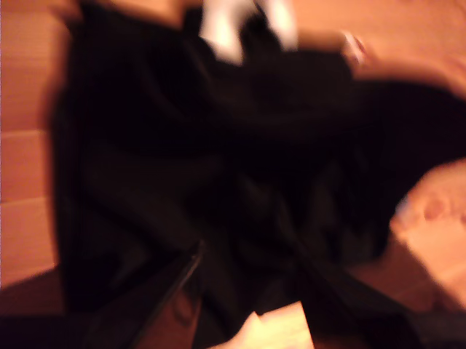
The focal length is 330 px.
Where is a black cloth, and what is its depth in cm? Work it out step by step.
Location: (183, 147)
Edge pixels: (54, 152), (393, 210)
Size in the image = √((393 - 54)² + (210 - 152)²) = 344 px
Physical size ≈ 28.9 cm
Distance = focal length · physical size / size in the image = 330 · 28.9 / 344 = 27.7 cm
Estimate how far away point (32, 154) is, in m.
0.224
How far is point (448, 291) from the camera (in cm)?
31.6
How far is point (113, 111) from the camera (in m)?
0.248
